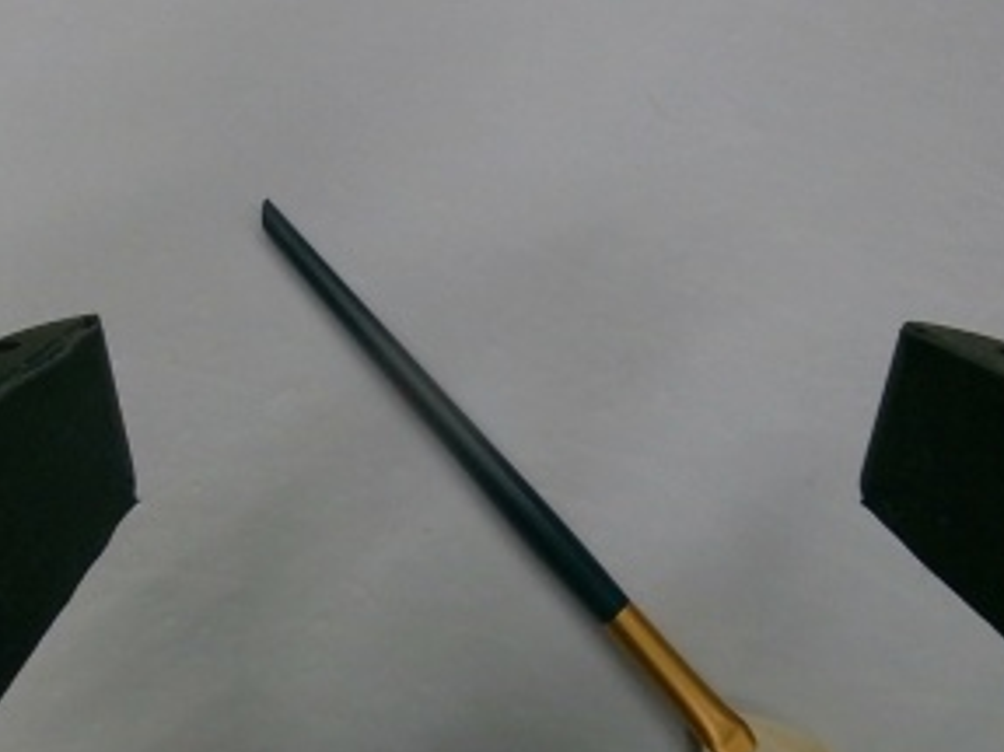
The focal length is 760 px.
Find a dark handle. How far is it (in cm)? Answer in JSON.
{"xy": [512, 494], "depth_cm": 15.1}
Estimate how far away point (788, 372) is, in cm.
16.2
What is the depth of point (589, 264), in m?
0.16
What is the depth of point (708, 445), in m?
0.16
